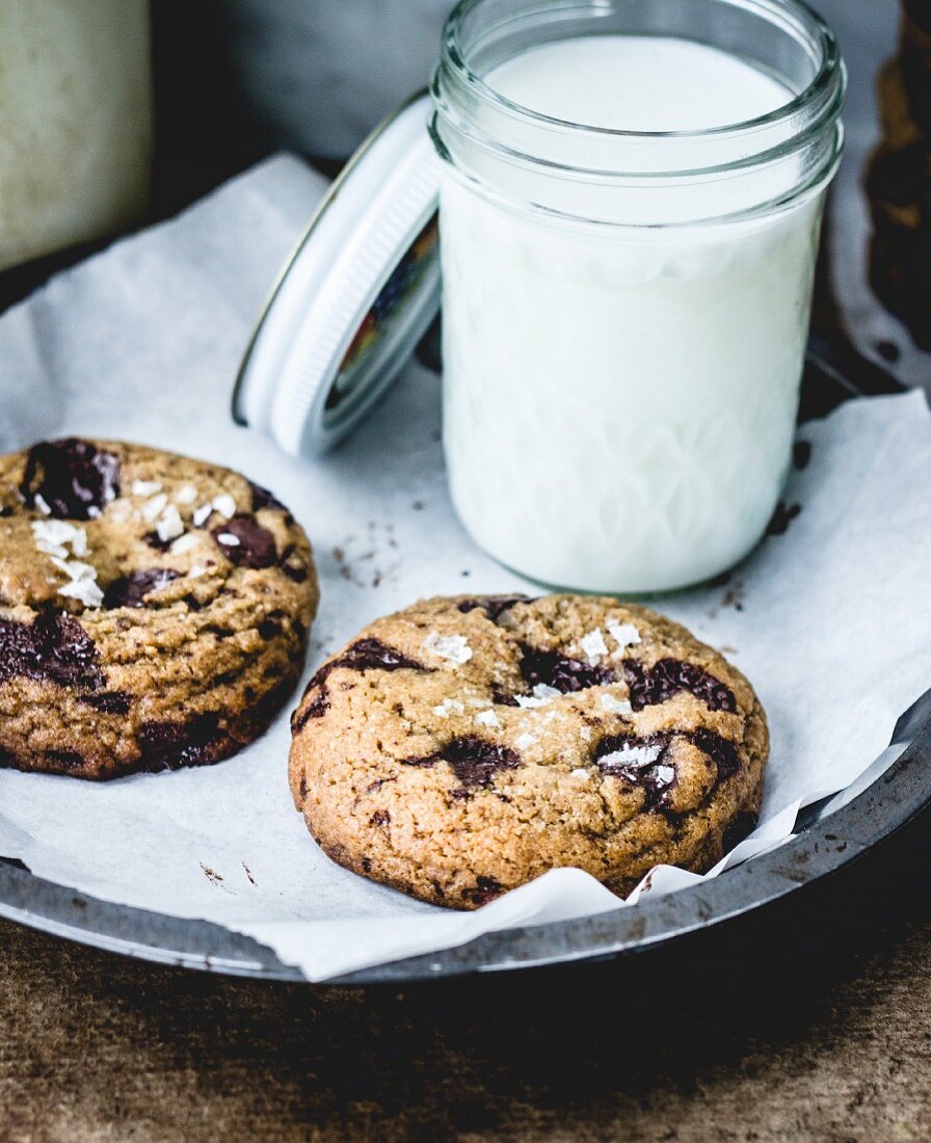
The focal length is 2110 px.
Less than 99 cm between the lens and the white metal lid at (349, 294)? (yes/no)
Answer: Yes.
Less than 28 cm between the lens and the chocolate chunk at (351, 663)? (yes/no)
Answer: No.
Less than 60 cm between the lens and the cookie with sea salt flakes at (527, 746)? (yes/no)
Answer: Yes.
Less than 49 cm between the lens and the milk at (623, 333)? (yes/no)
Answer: Yes.
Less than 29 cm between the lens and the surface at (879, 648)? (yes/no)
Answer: No.
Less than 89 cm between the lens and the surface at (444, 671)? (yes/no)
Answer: Yes.
